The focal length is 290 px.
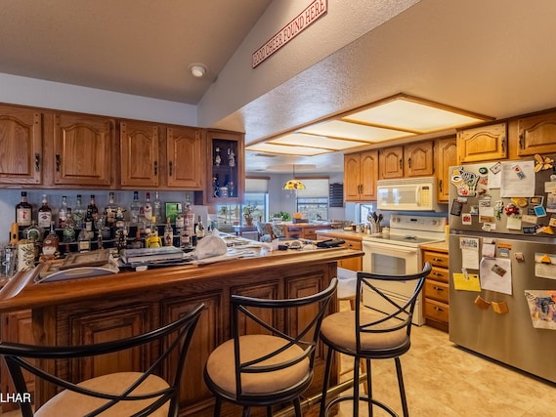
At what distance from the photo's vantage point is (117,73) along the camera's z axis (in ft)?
7.96

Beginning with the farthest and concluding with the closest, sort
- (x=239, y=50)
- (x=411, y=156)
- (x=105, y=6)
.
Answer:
(x=411, y=156)
(x=239, y=50)
(x=105, y=6)

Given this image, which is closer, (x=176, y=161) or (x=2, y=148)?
(x=2, y=148)

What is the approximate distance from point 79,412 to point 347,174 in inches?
170

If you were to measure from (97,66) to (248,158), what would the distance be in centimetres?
333

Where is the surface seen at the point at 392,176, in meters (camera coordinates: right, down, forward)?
(1.55, -0.44, 4.00)

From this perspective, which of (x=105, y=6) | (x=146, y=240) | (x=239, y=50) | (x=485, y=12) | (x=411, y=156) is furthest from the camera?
(x=411, y=156)

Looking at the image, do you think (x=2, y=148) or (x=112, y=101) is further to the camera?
(x=112, y=101)

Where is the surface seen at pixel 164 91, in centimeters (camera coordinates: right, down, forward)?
(-109, -112, 279)

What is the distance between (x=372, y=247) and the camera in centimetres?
384

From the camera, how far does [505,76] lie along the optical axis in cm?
175

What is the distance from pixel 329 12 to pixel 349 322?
1.58 m

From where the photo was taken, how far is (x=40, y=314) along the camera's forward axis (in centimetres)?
120

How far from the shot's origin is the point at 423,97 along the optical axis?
6.80 feet

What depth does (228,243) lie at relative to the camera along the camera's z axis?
2.57 m

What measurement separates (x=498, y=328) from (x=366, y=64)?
2.49 meters

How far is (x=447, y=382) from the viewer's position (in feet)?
7.64

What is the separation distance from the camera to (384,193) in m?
4.03

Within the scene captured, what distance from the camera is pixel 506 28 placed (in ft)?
4.13

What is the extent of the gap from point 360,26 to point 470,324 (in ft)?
9.07

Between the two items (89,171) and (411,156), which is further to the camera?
(411,156)

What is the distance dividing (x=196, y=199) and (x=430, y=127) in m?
2.52

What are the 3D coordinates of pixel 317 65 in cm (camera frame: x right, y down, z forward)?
(20, -75, 154)
